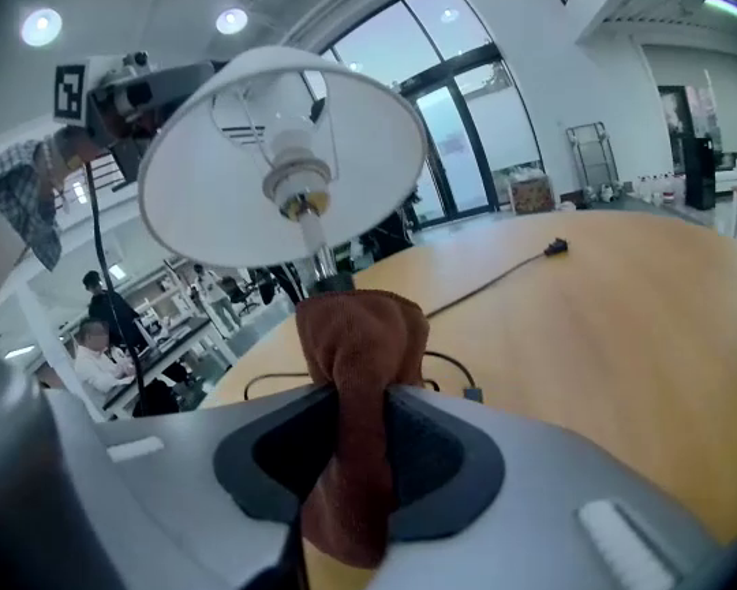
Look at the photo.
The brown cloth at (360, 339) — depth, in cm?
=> Approximately 9.6 cm
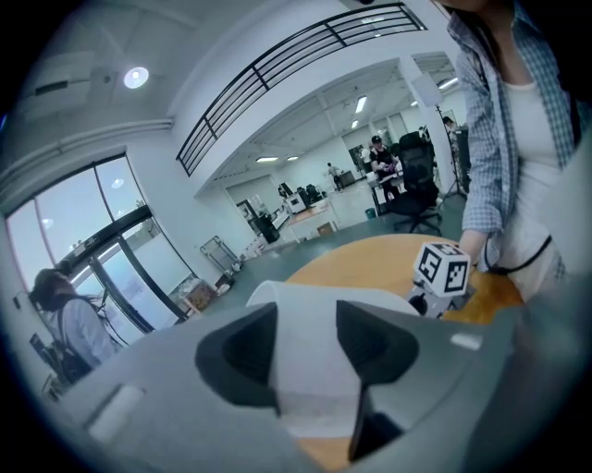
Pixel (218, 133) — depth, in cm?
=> Approximately 226.2 cm
